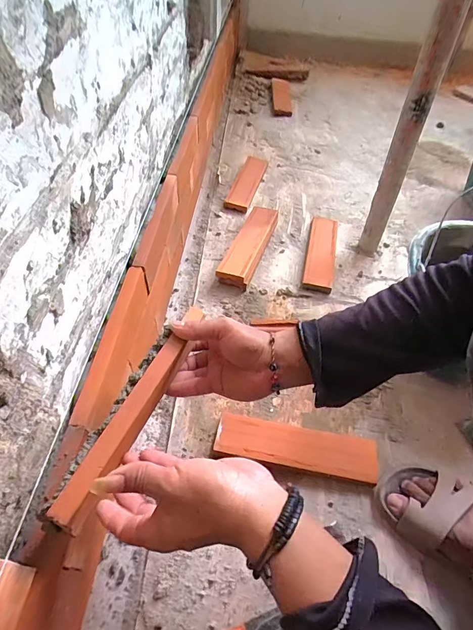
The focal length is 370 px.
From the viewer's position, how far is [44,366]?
0.33 metres

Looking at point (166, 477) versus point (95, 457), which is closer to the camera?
point (166, 477)

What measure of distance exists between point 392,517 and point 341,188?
742 millimetres

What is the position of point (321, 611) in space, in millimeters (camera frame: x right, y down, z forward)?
(51, 178, 221)

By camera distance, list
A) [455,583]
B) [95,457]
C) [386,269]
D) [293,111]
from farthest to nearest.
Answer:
[293,111], [386,269], [455,583], [95,457]

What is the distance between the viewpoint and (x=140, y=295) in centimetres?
52.4

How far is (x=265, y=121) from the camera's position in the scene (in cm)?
108.1

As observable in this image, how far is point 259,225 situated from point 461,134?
86.7 centimetres

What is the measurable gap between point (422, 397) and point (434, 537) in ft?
0.72

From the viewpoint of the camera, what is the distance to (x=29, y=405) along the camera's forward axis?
0.31 m

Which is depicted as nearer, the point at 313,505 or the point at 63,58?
the point at 63,58

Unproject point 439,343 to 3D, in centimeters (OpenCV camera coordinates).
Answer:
(18.8, 2.6, 34.0)

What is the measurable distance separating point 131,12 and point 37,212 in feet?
1.03

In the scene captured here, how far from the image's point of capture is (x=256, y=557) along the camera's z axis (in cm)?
24.3

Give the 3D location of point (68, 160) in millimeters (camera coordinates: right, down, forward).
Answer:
(-154, -142, 337)

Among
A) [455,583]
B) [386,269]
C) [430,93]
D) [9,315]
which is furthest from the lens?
[386,269]

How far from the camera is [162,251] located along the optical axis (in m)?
0.61

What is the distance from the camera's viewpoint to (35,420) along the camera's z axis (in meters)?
0.32

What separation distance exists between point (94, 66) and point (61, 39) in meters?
0.06

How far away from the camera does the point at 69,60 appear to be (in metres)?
0.32

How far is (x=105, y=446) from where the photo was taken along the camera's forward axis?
307mm

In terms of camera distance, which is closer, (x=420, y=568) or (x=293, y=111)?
(x=420, y=568)

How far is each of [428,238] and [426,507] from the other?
1.276ft
